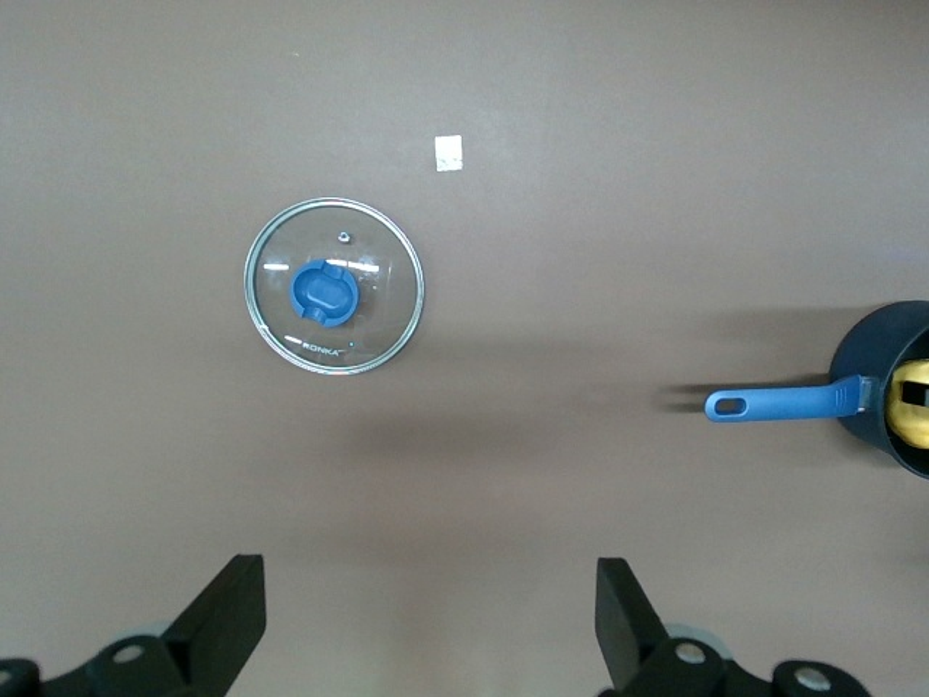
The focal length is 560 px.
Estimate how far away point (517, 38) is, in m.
0.503
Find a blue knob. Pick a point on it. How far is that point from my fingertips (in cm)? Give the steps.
Where the fingertips would meet: pixel (433, 567), depth ~ 16.4 cm
Blue knob: pixel (324, 289), depth ~ 50.2 cm
Forward = object depth - fingertip depth = 50.2 - 16.4 = 33.8 cm
Right of the fingertips ~ -11.9 cm
Down from the fingertips ~ -12.0 cm
Total distance = sqrt(forward**2 + right**2 + down**2) = sqrt(33.8**2 + (-11.9)**2 + (-12.0)**2) = 37.8 cm
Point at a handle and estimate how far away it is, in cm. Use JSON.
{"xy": [833, 400], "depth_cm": 51.5}
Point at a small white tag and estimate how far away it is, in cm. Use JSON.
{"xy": [446, 144], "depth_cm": 52.2}
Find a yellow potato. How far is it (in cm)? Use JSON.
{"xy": [907, 420], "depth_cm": 51.8}
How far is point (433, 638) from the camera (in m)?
0.640
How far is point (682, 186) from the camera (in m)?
0.539
